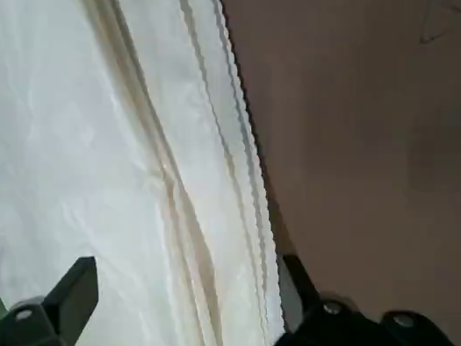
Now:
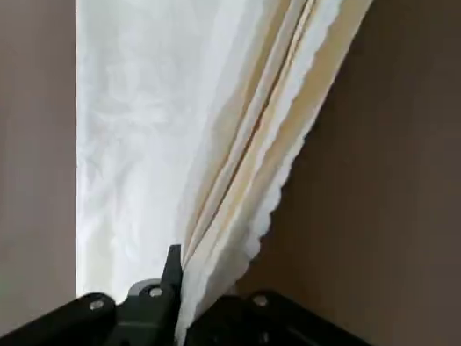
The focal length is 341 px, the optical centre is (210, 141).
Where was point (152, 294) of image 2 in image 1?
on the gripper
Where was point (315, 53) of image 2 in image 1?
out of view
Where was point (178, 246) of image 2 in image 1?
on the gripper
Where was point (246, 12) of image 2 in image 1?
out of view
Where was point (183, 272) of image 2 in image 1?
on the gripper
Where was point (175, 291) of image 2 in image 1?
on the gripper
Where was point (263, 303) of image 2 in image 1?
on the gripper
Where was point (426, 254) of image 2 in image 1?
out of view
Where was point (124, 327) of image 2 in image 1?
on the gripper
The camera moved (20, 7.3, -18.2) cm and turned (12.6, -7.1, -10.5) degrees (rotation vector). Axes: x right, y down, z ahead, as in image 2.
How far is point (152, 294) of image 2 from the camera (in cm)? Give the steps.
Same point in image 1: it moves with the camera, so can't triangulate
Depth by eye ~ 10.7 cm
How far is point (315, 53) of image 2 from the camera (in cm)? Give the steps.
Same point in image 1: out of view, so can't triangulate
Depth by eye ~ 21.0 cm
